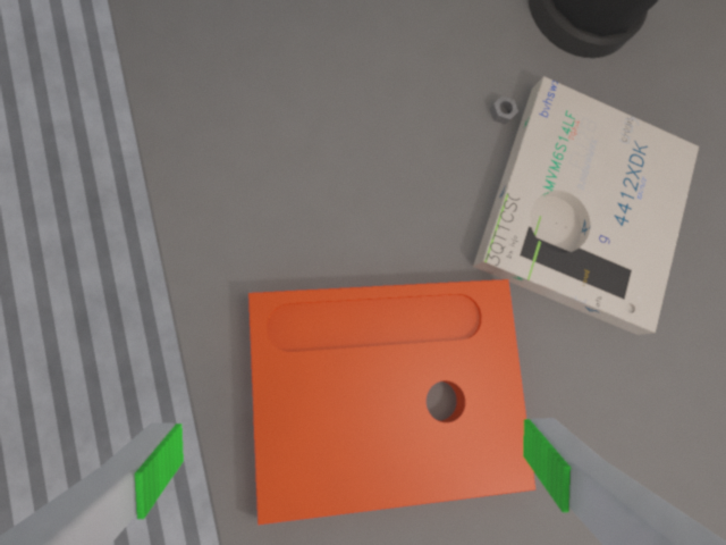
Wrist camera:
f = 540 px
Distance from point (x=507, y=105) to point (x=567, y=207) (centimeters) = 8.5
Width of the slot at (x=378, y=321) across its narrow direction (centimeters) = 2.9
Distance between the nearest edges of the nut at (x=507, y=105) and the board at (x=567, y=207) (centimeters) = 0.7
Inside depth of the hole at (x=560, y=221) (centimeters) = 1.2
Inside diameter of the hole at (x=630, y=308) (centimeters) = 0.7
